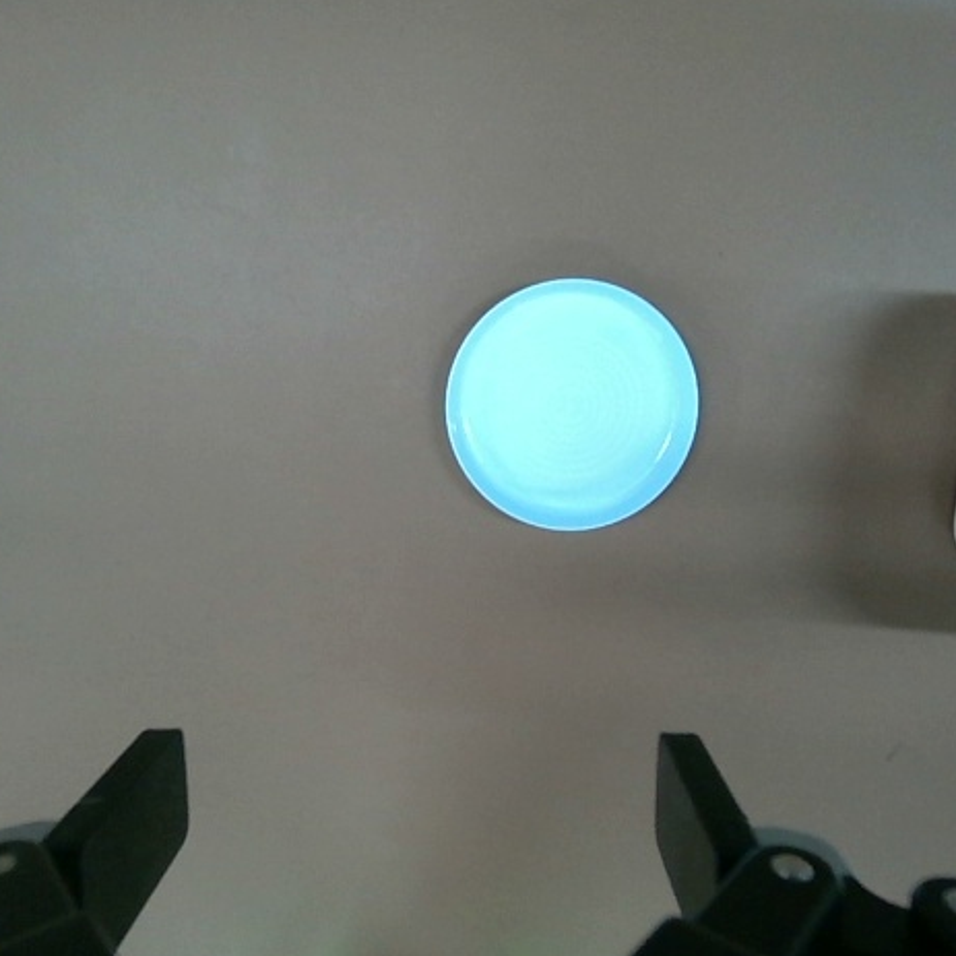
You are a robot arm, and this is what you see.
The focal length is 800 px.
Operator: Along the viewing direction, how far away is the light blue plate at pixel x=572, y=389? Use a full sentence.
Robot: From the viewpoint of this photo, the light blue plate at pixel x=572, y=389 is 60.1 centimeters away.
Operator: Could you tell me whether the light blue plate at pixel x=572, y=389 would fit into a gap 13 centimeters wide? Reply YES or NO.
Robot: NO
